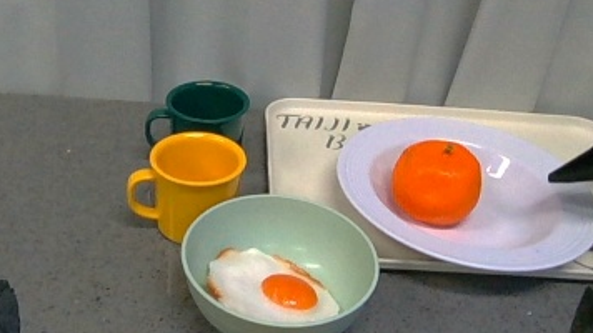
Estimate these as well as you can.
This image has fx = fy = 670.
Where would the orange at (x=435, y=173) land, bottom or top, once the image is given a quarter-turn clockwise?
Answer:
bottom
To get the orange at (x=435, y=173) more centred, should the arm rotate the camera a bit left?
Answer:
no
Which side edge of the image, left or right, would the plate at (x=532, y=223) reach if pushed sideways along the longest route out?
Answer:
left
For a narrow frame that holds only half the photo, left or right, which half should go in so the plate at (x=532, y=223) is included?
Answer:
right
